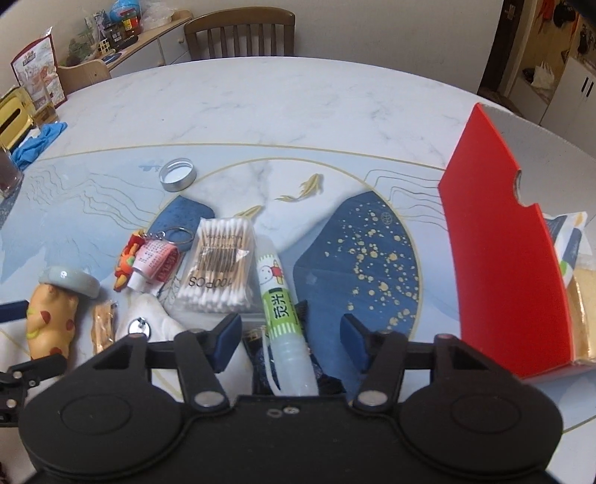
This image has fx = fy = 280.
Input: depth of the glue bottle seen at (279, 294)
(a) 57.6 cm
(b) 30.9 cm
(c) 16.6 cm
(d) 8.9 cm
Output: (c) 16.6 cm
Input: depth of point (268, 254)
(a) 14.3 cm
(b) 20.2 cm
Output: (b) 20.2 cm
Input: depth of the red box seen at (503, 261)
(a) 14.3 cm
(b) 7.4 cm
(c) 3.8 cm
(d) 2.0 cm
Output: (a) 14.3 cm
